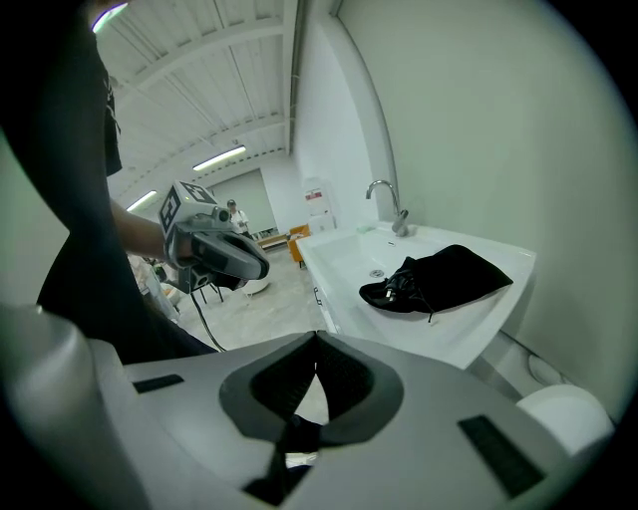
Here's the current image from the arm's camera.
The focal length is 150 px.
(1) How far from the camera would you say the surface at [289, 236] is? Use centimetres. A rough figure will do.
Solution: 387 cm.
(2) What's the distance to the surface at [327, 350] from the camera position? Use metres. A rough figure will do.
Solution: 0.09 m.
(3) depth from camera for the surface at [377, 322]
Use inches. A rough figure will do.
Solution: 10 in.
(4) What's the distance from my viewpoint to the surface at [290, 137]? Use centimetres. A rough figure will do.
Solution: 297 cm.
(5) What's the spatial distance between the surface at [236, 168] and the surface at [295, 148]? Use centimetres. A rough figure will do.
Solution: 203 cm.
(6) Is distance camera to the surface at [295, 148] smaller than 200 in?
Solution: Yep.
